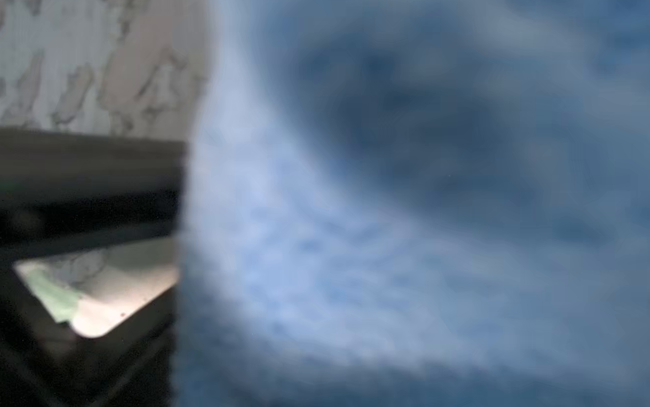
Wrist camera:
> Tell me the distance from the viewpoint to point (19, 34). Answer in centimeters. Format: JSON
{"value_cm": 7.9}
> Point (9, 5) vs point (103, 286): is the first one nearer the camera? Format: JSON
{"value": true}
> Length of the straight line joining point (34, 6) and point (44, 118), in centimeters? Format: JSON
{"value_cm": 2.5}
> Find the depth of point (55, 82). Answer in centimeters. Format: JSON
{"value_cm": 8.1}
